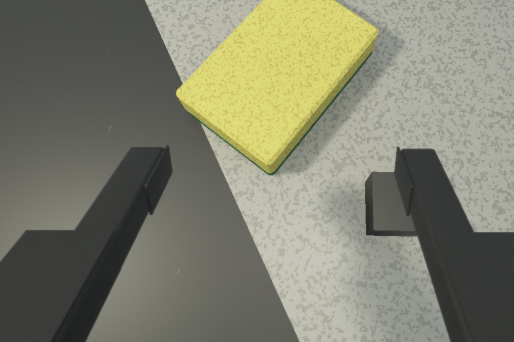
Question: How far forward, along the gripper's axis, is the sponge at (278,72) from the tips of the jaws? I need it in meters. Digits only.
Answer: 0.102

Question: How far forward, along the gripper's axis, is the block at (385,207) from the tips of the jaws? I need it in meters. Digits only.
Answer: 0.049

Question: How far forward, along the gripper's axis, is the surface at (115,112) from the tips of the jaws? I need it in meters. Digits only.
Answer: 0.110

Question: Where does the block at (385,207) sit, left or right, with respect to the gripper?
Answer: right

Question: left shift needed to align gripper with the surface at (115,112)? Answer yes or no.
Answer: Yes

